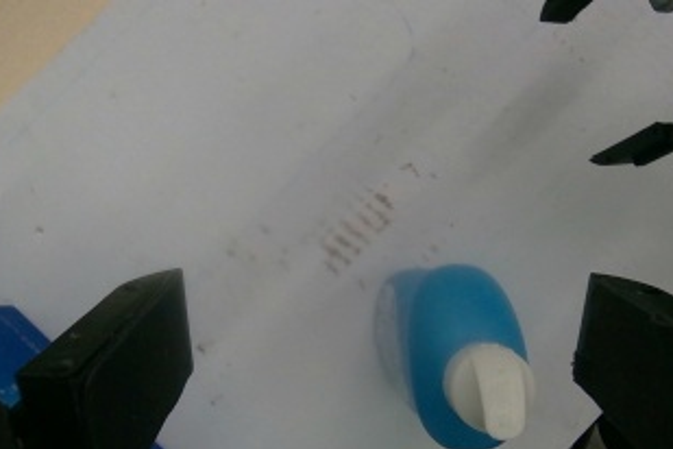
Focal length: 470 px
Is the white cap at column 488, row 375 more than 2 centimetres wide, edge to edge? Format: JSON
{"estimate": true}

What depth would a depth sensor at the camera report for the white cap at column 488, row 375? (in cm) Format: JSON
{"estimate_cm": 17.2}

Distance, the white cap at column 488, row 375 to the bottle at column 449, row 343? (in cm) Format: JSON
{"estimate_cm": 2.5}

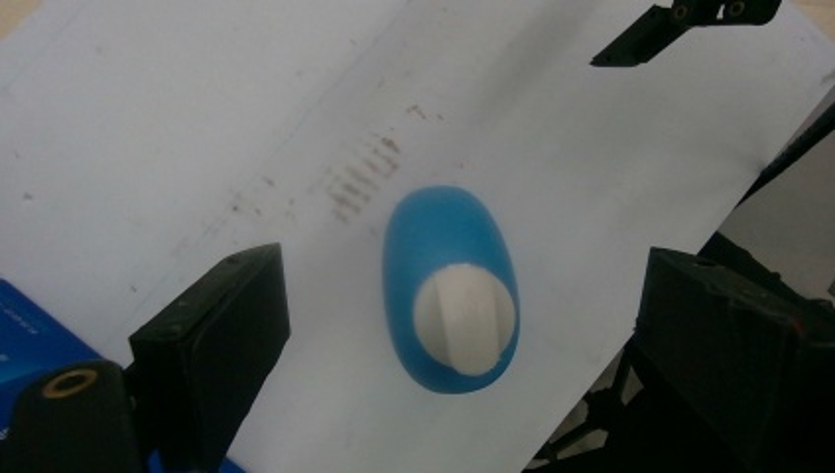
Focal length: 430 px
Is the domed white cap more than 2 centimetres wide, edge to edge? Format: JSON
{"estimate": true}

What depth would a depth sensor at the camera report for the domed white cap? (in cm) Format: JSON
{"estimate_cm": 12.8}

